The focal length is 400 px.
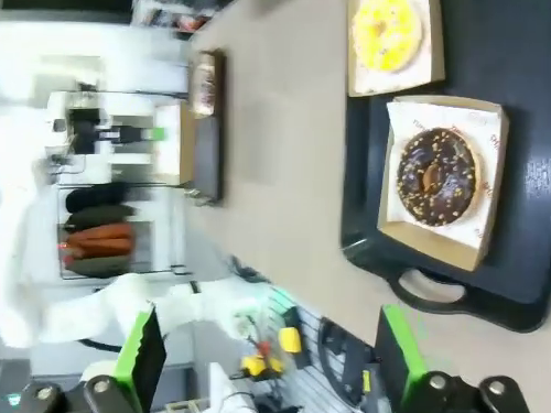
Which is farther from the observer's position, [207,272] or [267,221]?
[207,272]

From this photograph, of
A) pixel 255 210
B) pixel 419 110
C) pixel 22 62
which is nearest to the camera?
pixel 419 110

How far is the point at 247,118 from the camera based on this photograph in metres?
0.808

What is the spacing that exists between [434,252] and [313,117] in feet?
1.027

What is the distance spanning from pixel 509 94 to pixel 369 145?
20.1cm

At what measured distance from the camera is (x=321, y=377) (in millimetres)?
852

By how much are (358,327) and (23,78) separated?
4147mm

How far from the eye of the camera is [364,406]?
69.8cm

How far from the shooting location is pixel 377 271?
446mm

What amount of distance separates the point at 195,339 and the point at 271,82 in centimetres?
414.2

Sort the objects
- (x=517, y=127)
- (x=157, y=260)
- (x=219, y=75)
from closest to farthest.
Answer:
(x=517, y=127)
(x=219, y=75)
(x=157, y=260)

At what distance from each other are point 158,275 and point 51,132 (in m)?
3.891

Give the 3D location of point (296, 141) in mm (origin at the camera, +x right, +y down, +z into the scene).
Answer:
(35, -106, 645)

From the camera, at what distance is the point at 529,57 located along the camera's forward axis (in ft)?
0.924

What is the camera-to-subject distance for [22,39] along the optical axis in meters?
3.278

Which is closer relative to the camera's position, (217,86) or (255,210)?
(255,210)

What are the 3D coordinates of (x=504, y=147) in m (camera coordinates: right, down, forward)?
(0.199, -0.051, 0.306)

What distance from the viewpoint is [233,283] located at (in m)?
1.118

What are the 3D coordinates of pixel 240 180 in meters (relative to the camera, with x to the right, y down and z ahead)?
(-0.074, -0.057, 0.852)

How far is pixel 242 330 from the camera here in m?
1.087

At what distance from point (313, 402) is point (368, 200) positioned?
24.14 inches

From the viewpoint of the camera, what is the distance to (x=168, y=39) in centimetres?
397.2

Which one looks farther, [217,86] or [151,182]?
[151,182]
